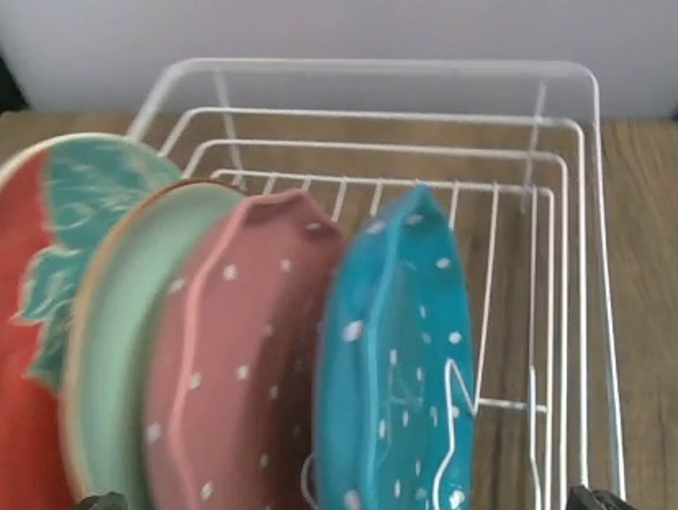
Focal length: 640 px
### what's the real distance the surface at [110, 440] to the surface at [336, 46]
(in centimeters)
Close to 49.6 cm.

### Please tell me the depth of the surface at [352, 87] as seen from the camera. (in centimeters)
66.7 cm.

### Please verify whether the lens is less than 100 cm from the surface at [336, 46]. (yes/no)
Yes.

